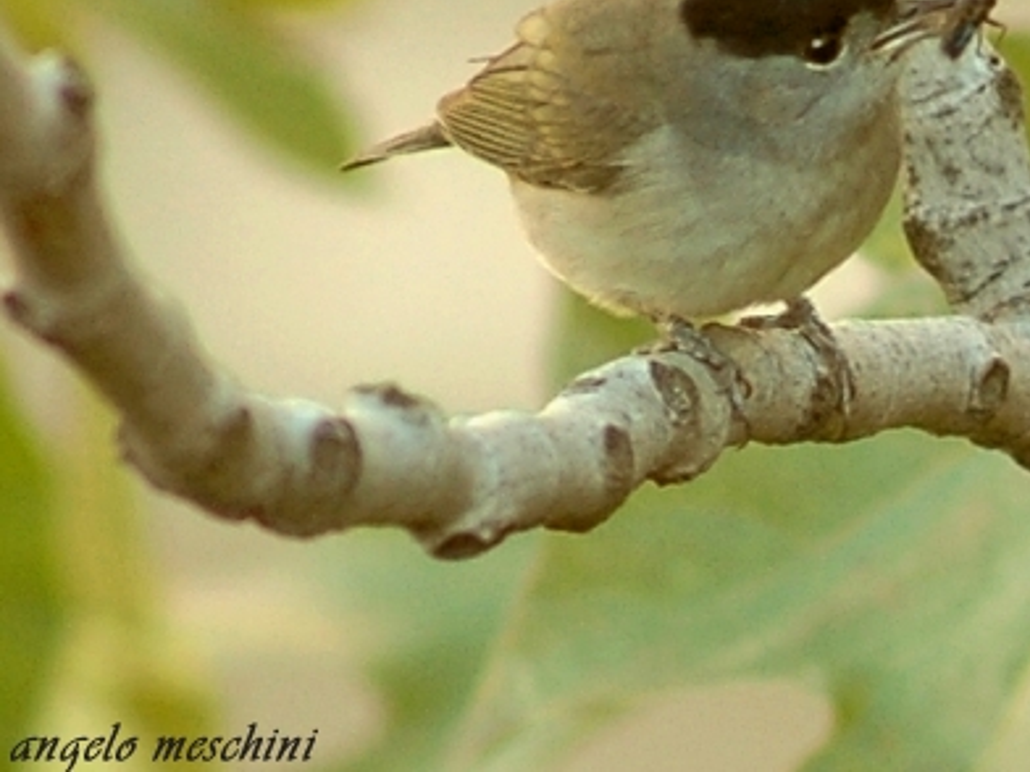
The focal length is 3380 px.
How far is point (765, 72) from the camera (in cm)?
46.9
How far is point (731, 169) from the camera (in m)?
0.457
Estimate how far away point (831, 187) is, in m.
0.448
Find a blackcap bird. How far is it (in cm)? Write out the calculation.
Pixel: (700, 124)
Opposite edges: (348, 166), (984, 19)
Apparent size = sqrt((984 - 348)^2 + (166 - 19)^2) = 653 px
Real size: about 8.9 cm
Depth = focal length * real size / apparent size = 3380 * 8.9 / 653 = 46.1 cm
